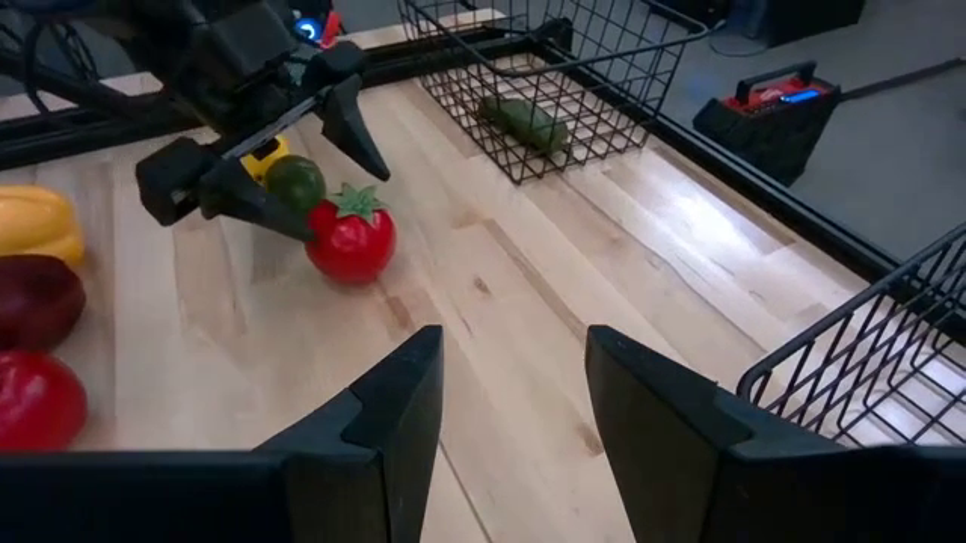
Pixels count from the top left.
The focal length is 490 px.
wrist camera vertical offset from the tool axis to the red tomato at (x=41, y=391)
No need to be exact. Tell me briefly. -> Looks like 10 cm down.
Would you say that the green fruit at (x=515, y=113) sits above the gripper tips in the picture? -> Yes.
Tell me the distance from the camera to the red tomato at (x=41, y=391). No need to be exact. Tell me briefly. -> Roughly 27 cm from the viewpoint.
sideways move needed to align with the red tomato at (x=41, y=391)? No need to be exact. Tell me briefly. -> Best guess: 25 cm left.
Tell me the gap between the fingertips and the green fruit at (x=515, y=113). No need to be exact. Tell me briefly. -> My estimate: 44 cm.
